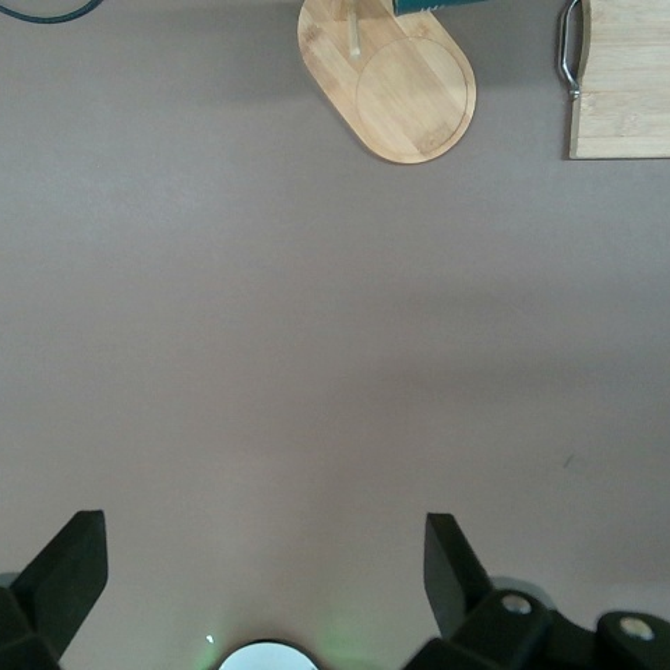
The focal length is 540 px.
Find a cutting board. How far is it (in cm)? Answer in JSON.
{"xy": [404, 94], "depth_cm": 57.7}
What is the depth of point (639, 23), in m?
0.55
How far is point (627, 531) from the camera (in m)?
0.68
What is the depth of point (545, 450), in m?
0.66
